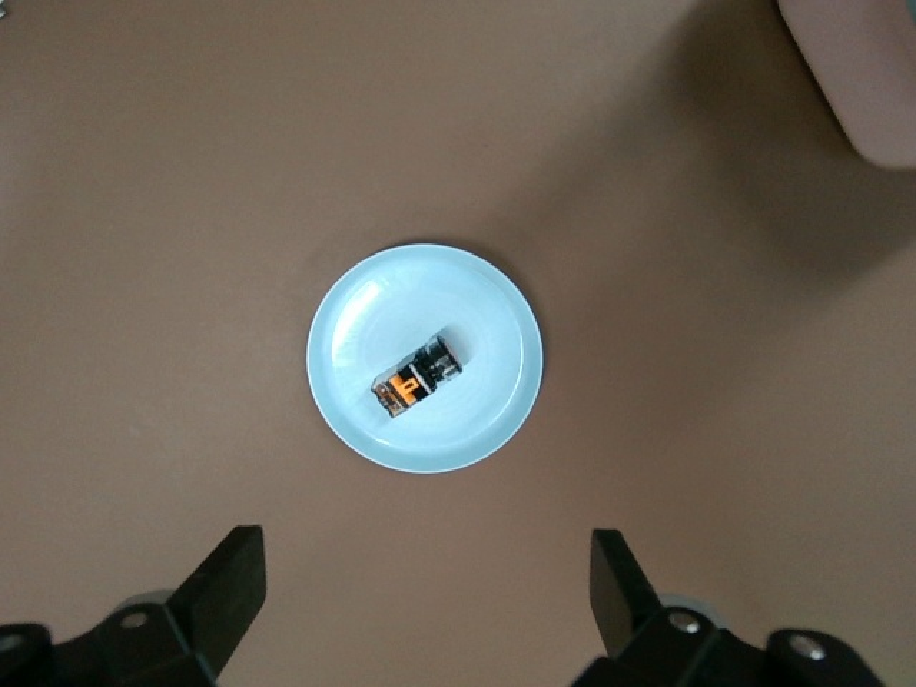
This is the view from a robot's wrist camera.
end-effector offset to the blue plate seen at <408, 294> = 3.2 centimetres left, 8.2 centimetres up, 27.8 centimetres forward
